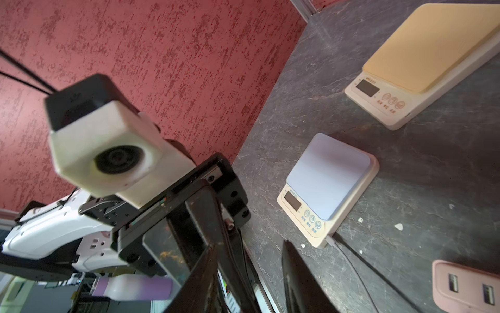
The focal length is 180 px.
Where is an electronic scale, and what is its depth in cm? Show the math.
Location: (328, 184)
Edges: (300, 231), (349, 145)
Span in the image = √((349 - 300)² + (231 - 145)²) = 99 px
Physical span ≈ 17.3 cm
Depth = focal length × physical span / span in the image = 180 × 17.3 / 99 = 31.5 cm
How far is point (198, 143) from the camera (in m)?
0.66
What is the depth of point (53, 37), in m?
0.42
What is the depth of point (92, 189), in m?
0.08
